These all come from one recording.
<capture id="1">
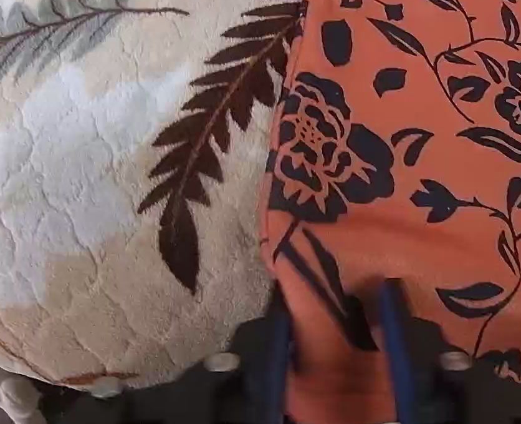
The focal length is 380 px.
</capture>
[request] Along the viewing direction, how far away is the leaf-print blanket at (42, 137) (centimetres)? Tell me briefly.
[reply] The leaf-print blanket at (42, 137) sits about 15.0 centimeters away.
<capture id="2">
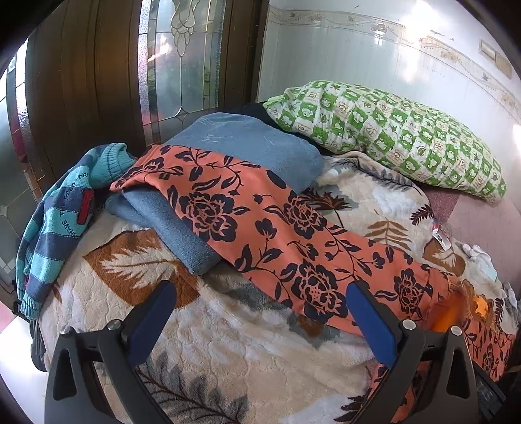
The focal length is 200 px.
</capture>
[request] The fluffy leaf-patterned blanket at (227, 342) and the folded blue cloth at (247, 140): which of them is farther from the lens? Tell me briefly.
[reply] The folded blue cloth.
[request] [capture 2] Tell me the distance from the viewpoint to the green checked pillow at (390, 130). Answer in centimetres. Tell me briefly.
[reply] About 31.7 centimeters from the camera.
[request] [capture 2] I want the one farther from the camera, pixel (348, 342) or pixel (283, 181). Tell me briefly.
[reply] Pixel (283, 181), it's more distant.
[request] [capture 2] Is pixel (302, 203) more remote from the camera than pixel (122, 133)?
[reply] No
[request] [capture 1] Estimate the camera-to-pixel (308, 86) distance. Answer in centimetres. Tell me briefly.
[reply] Depth: 15.4 centimeters.
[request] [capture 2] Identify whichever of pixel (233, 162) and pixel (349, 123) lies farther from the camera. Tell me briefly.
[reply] Probably pixel (349, 123).
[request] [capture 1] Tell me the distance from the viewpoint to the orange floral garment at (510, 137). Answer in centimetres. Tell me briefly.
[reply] About 16.0 centimeters from the camera.
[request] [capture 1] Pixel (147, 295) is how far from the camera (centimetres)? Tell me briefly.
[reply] The camera is 14.3 centimeters from pixel (147, 295).
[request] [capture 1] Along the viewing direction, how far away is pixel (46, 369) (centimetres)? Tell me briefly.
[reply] Maybe 14.0 centimeters.
